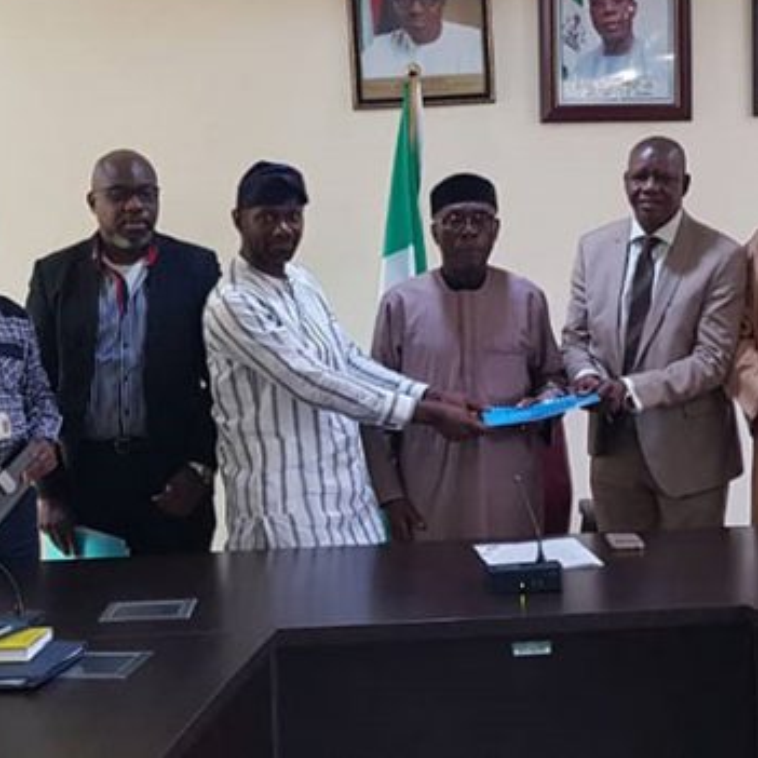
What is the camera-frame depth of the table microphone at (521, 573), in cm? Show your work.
Opposite edges: (488, 567), (562, 568)
Physical size parallel to the image plane ≈ 14.0 cm
Size in pixels = √((562 - 488)² + (568 - 567)²) = 74 px
Focal length ≈ 1090 px
Distance = focal length · physical size / size in pixels = 1090 · 14.0 / 74 = 206.2 cm
